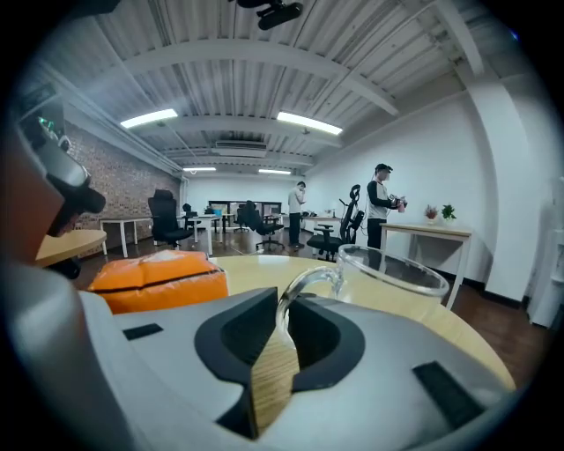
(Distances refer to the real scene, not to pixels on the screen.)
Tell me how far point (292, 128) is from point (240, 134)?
4.758 ft

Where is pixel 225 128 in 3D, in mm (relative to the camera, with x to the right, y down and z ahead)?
(-1255, -2070, 2439)

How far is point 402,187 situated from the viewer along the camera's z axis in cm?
181.3

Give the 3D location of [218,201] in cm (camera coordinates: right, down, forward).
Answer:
(-259.7, -85.8, 505.1)

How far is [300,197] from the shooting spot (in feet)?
10.38

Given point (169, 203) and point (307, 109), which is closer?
point (169, 203)

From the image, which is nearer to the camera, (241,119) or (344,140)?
(241,119)

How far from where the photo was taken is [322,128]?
2023 mm

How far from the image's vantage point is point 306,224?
18.064ft

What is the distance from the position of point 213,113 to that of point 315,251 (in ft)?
12.15

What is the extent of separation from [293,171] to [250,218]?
347.9 cm

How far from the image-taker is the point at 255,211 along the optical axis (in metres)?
2.74

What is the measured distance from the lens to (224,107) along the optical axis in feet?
6.81

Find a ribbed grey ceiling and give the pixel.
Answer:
(265,62)

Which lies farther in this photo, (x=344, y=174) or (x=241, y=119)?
(x=344, y=174)

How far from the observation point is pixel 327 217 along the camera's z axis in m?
2.80

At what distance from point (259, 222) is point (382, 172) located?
7.728 ft

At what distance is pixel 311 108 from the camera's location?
218.8 cm
